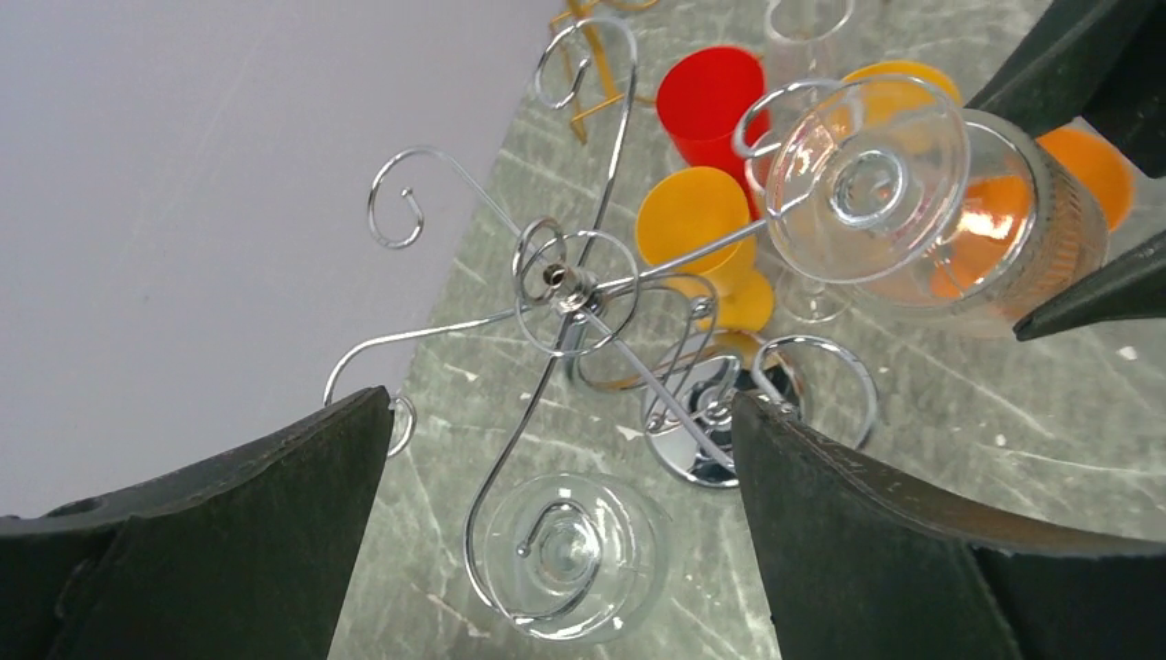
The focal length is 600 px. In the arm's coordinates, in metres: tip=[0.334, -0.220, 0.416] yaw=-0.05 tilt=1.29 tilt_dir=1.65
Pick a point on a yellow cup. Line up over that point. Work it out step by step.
Yellow cup: pixel (693, 209)
Spot straight below the gripper: (774, 518)
Gap right in the picture ~ -0.020 m
Gap up in the picture ~ 0.222 m
Picture right, in the arm's axes = (cos(yaw), sin(yaw)) = (cos(-0.05), sin(-0.05)) = (0.999, -0.050)
Picture up, in the arm's axes = (-sin(yaw), cos(yaw)) = (0.050, 0.999)
Move = gap right * picture right + gap up * picture up = -0.020 * (0.999, -0.050) + 0.222 * (0.050, 0.999) = (-0.009, 0.223) m
Goal = tip + move = (0.334, -0.220) + (-0.009, 0.223) = (0.325, 0.003) m
Length of the move = sqrt((-0.009)**2 + 0.223**2) = 0.223 m
Lined up to begin with (within 0.02 m)? 0.223 >= 0.02, so no
